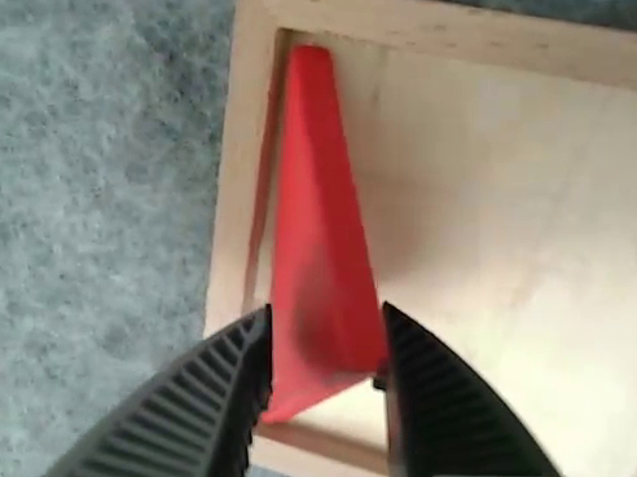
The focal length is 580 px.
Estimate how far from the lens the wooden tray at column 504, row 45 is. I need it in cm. about 11.9 centimetres
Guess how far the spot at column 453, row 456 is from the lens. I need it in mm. about 83 millimetres
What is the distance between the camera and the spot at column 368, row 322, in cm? about 11.1 centimetres
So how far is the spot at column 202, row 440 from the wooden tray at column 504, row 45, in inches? about 3.7 inches
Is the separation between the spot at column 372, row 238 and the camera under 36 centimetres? yes
